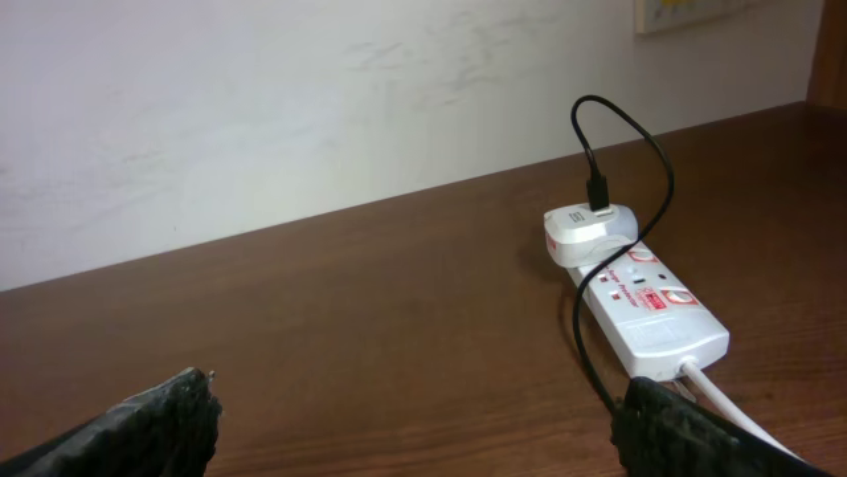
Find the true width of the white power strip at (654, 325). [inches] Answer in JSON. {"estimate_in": 3.6}
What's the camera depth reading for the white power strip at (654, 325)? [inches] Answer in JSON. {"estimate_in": 11.1}
